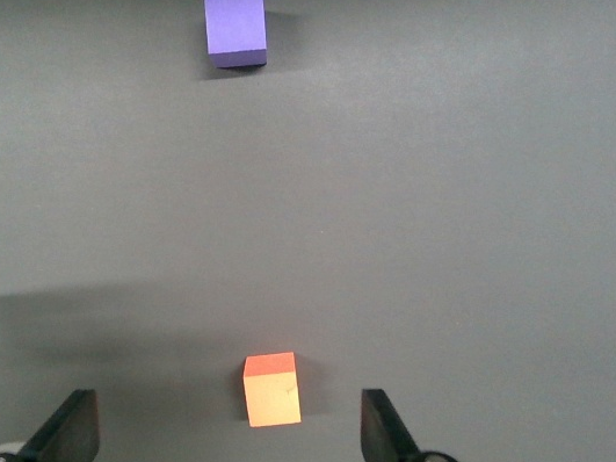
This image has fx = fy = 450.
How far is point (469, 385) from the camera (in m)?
0.57
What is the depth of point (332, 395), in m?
0.58
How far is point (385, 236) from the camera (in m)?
0.55
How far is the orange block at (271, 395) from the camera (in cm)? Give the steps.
True size ≈ 8.0 cm
Opposite edges: (267, 355), (275, 423)
Size in the image = sqrt((275 - 267)^2 + (423 - 355)^2) = 68 px
Distance from the camera = focal length * true size / size in the image = 450 * 8.0 / 68 = 52.9 cm
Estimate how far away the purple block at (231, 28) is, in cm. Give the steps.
True size ≈ 6.2 cm
Opposite edges: (206, 31), (265, 26)
Size in the image = sqrt((265 - 206)^2 + (31 - 26)^2) = 59 px
Distance from the camera = focal length * true size / size in the image = 450 * 6.2 / 59 = 47.3 cm
